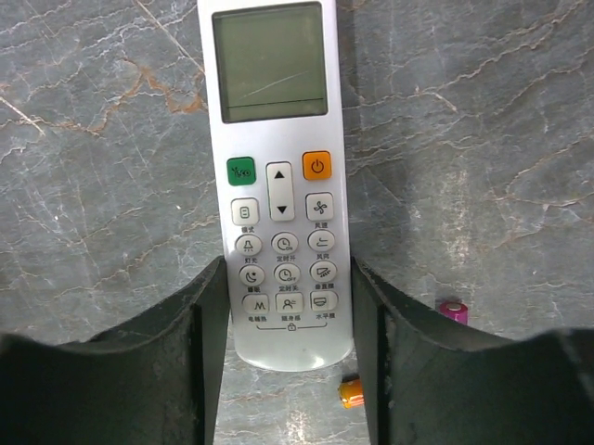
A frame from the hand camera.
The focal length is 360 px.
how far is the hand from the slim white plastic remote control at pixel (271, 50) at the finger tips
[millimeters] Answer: 81
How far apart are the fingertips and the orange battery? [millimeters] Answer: 62
